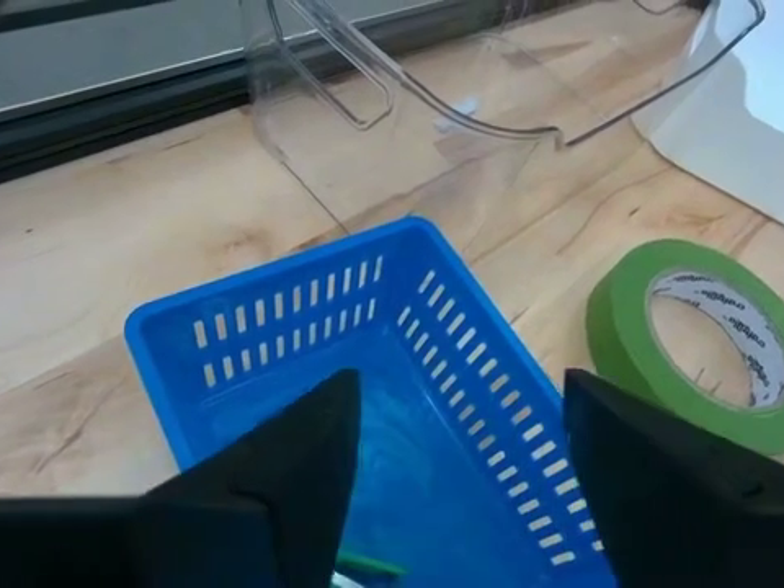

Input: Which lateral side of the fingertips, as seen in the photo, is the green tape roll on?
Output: Right.
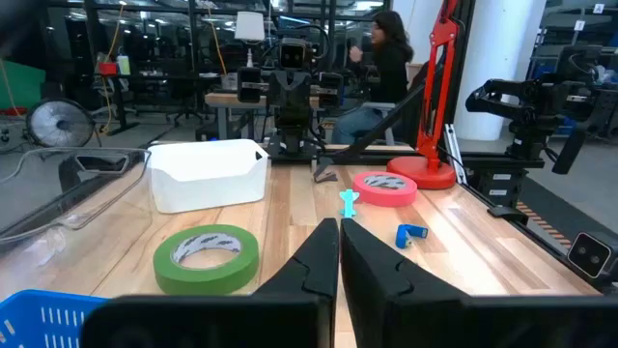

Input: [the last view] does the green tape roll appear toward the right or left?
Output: Left.
